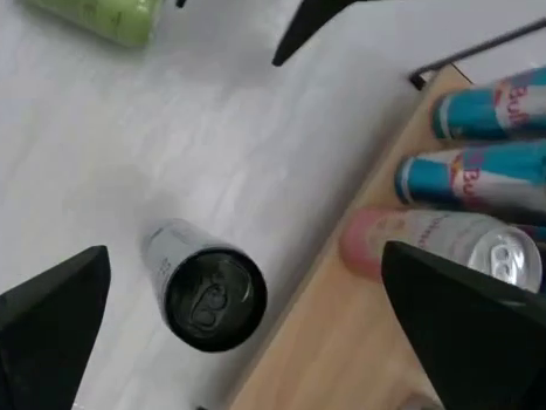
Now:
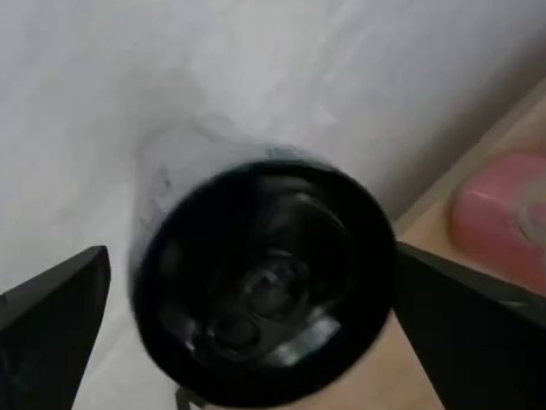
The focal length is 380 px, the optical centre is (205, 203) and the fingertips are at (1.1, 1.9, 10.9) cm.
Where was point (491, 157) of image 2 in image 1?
[357, 210]
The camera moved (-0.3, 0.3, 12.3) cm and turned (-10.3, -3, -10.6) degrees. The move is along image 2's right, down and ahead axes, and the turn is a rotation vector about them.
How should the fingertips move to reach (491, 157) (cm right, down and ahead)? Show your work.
Same point in image 1: (357, 210)
Lens distortion: small
With the camera's turn undone = (357, 210) rotated by (10.3, 3, 10.6) degrees = (384, 172)
Shift in x = 384 - 491 = -107 px
Pixels from centre = 384 - 205 = 179 px
Depth = (focal length * move right - pixels from centre * move ahead) / shift = (380 * (-0.3) - 179 * 12.3) / (-107) = (-114 - 2201.7) / (-107) = -2315.7 / (-107) = 21.6 cm
Right of the camera: about 16.5 cm
Down from the camera: about -2.6 cm
From the fingertips = (right, down, depth) - fingertips = (16.5, -2.6, 21.6) - (1.1, 1.9, 10.9) = (15.4, -4.5, 10.7) cm
Between the fingers? no
